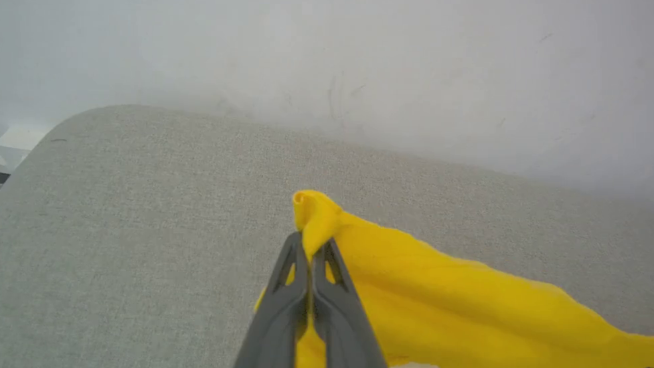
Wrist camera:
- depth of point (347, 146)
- ~394 millimetres
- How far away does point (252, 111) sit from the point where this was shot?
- ~538 millimetres
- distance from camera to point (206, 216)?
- ~277 millimetres
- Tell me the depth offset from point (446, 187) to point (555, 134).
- ~162 millimetres
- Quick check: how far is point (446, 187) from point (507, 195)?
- ~82 millimetres
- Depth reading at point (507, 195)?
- ~390 millimetres
